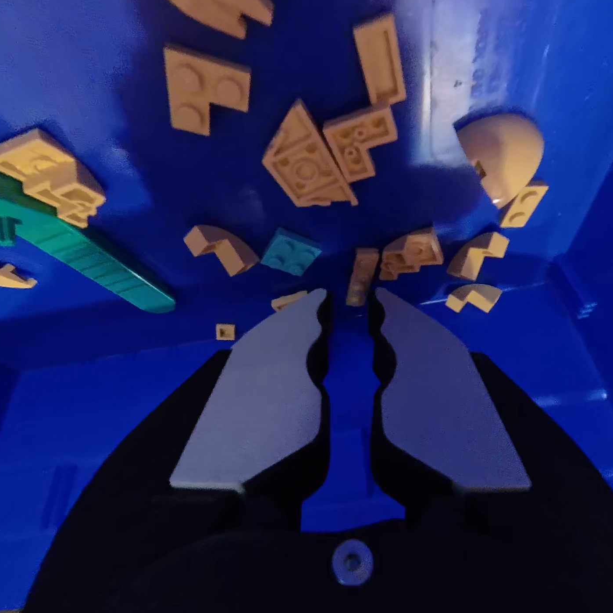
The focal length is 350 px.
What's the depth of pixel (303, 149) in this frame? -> 0.090 metres
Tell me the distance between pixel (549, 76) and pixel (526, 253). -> 0.066 metres
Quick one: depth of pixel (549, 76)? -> 0.075 metres
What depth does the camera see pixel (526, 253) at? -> 0.125 metres
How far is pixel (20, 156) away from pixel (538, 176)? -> 0.135 metres
